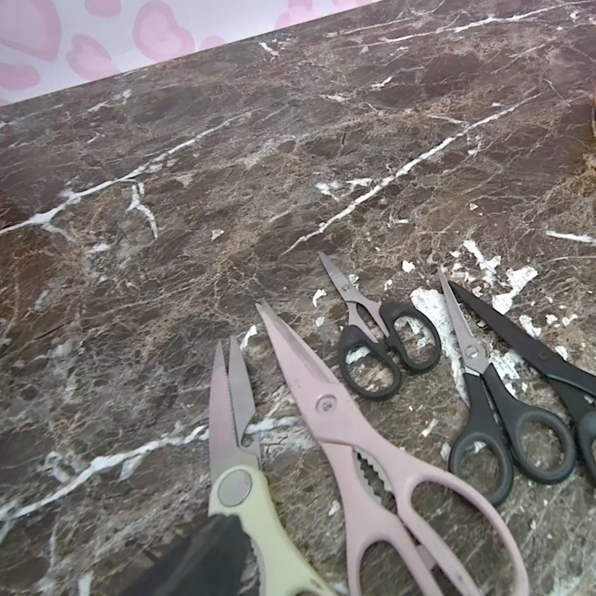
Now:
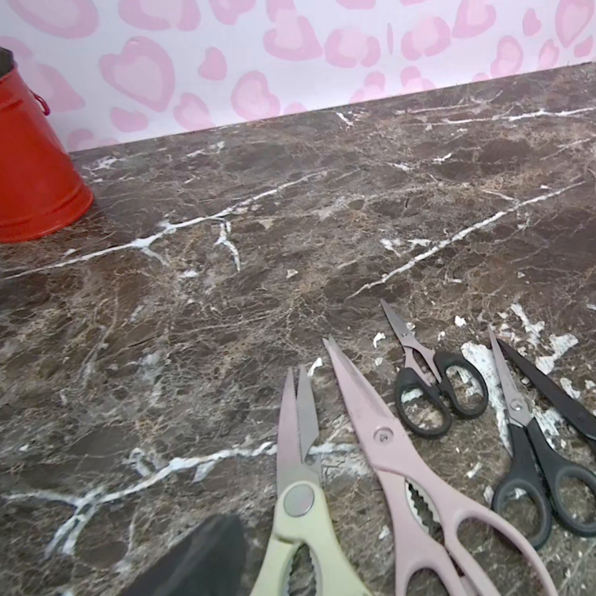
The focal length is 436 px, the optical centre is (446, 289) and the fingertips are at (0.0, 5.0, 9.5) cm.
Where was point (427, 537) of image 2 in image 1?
[380, 508]
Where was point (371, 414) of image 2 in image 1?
[312, 381]
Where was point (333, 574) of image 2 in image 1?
[276, 562]
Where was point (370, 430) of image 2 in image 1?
[312, 400]
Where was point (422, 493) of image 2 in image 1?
[371, 461]
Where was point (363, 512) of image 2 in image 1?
[310, 488]
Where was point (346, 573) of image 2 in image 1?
[292, 559]
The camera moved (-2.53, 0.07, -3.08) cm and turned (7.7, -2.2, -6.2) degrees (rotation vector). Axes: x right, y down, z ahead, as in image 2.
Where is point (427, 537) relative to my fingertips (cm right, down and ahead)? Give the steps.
In image 1: (380, 508)
Lens distortion: small
Corrected for the turn = (380, 508) rotated by (-7.7, 2.2, 6.2) degrees = (364, 577)
Shift in x = 364 - 427 = -63 px
Pixels from centre = 364 - 446 = -82 px
Depth = (focal length * move right - pixels from centre * move ahead) / shift = (436 * (-2.53) - (-82) * (-3.08)) / (-63) = (-1103.08 - 252.56) / (-63) = -1355.64 / (-63) = 21.5 cm
Right of the camera ≈ -0.9 cm
Down from the camera ≈ 11.5 cm
From the fingertips = (right, down, depth) - fingertips = (-0.9, 11.5, 21.5) - (0.0, 5.0, 9.5) = (-0.9, 6.5, 12.0) cm
Between the fingers? no
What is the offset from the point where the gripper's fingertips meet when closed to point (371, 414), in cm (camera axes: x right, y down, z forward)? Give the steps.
In image 1: (312, 381)
Lens distortion: small
Corrected for the turn = (312, 381) rotated by (-7.7, 2.2, 6.2) degrees = (313, 428)
Shift in x = 313 - 371 = -58 px
Pixels from centre = 313 - 446 = -133 px
Depth = (focal length * move right - pixels from centre * move ahead) / shift = (436 * (-2.53) - (-133) * (-3.08)) / (-58) = (-1103.08 - 409.64) / (-58) = -1512.72 / (-58) = 26.1 cm
Right of the camera ≈ -4.4 cm
Down from the camera ≈ 6.9 cm
From the fingertips = (right, down, depth) - fingertips = (-4.4, 6.9, 26.1) - (0.0, 5.0, 9.5) = (-4.4, 1.9, 16.6) cm
Between the fingers? no
